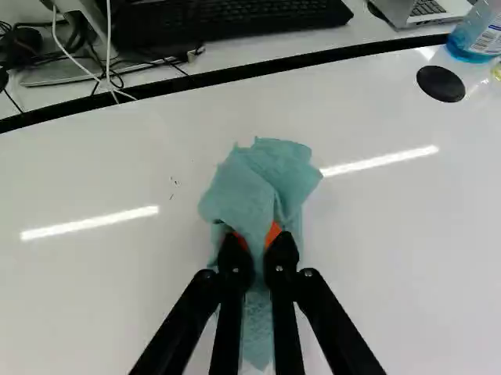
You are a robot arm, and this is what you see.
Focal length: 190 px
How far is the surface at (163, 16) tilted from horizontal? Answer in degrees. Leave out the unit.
2

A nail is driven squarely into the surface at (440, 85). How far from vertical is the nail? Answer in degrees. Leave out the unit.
1

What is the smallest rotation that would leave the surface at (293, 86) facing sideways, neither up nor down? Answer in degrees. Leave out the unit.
90

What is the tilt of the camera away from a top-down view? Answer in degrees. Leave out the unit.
21

